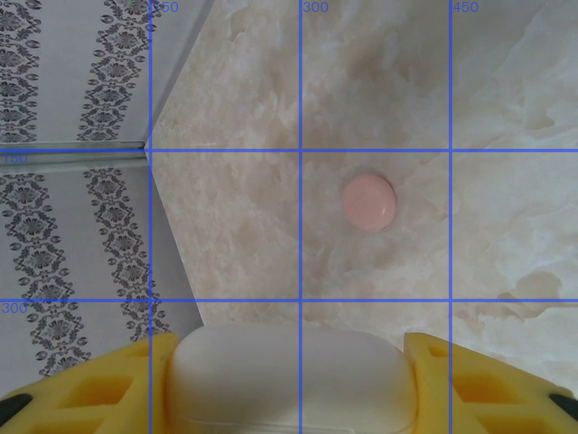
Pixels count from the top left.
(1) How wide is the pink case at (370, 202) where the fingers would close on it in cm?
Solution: ~4.7 centimeters.
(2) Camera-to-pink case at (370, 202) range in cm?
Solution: ~29.3 centimeters.
